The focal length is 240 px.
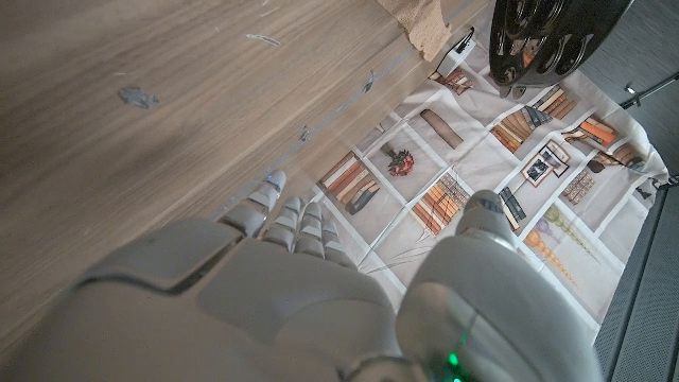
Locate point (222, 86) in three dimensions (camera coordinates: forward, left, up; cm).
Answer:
(19.8, 10.2, 8.7)

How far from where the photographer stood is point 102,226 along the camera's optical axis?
0.666 feet

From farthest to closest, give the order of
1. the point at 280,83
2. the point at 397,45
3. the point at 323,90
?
the point at 397,45 → the point at 323,90 → the point at 280,83

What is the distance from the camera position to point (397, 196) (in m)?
0.704

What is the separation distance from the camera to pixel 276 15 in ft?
0.624

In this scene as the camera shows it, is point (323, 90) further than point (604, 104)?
No

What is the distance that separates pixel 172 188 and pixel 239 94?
111 mm

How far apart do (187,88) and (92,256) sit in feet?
0.575

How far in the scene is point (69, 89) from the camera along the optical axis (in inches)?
4.93

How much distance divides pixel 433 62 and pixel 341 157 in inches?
16.44

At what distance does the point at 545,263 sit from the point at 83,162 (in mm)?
978

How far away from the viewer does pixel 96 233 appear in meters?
0.204

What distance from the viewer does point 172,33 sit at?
0.144 metres

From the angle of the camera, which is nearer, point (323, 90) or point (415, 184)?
point (323, 90)

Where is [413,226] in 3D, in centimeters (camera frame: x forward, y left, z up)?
(68.5, -20.2, -7.4)

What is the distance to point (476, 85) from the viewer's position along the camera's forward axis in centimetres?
86.7

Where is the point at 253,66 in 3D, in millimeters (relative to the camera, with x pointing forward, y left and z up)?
(208, 80, 108)

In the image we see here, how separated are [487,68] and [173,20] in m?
1.063

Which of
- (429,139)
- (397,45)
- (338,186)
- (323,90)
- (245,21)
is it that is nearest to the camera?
(245,21)

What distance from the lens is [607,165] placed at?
2.770ft

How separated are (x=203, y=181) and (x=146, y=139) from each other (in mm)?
92

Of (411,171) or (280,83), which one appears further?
(411,171)

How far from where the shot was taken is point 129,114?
0.157m
